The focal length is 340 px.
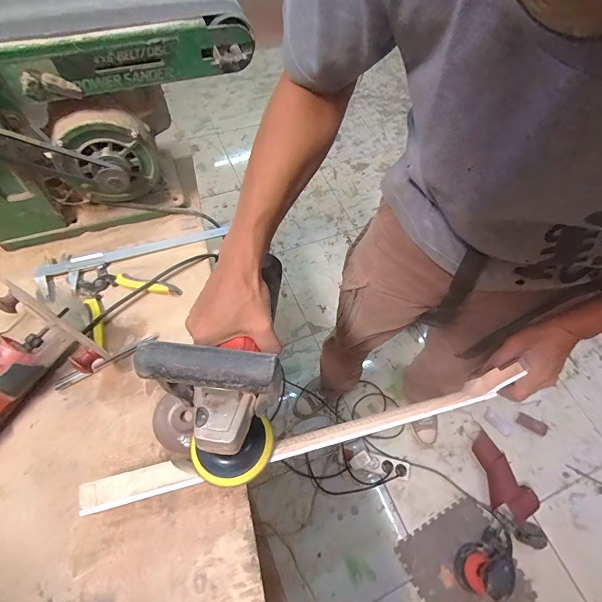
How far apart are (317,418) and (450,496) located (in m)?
0.477

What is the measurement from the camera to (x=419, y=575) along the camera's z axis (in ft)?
3.164

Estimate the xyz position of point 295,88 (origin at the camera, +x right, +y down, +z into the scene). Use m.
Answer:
(-0.007, -0.216, 0.351)

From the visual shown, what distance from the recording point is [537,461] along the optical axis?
3.756 ft

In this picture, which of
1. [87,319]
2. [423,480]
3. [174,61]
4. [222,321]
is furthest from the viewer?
[423,480]

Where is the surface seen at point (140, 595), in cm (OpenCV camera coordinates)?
(-17.9, 32.9, 36.3)

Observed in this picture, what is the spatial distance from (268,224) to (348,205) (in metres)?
1.300

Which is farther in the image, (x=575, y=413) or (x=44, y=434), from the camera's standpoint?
(x=575, y=413)

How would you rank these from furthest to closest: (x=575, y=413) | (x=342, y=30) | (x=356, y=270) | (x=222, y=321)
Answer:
(x=575, y=413) → (x=356, y=270) → (x=222, y=321) → (x=342, y=30)

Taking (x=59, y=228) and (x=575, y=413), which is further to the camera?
(x=575, y=413)

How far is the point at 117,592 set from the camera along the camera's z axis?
36.2 centimetres

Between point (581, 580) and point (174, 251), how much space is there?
1.414m

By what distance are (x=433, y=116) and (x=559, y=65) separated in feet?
0.319

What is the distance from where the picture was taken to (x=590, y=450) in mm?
1176

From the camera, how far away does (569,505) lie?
1.085 metres

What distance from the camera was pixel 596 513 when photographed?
3.526 feet

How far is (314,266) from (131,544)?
1157 mm

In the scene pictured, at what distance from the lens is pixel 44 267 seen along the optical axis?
0.518 m

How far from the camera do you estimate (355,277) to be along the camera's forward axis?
638 mm

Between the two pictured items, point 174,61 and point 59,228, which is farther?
point 59,228

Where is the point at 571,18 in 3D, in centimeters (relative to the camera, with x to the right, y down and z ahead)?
(13.3, -13.9, 17.4)

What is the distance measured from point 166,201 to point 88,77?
20.8cm

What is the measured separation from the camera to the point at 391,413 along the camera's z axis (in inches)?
16.95
